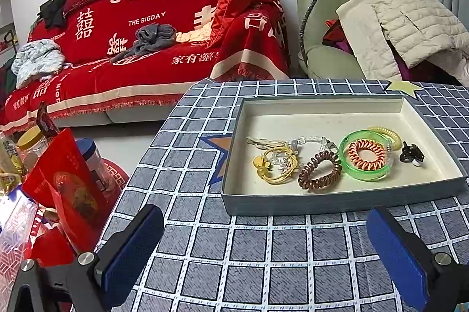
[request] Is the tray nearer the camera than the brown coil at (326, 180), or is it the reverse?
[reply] the brown coil
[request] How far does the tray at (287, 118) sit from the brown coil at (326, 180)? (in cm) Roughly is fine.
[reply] 16cm
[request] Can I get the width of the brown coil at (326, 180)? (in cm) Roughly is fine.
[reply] 4cm
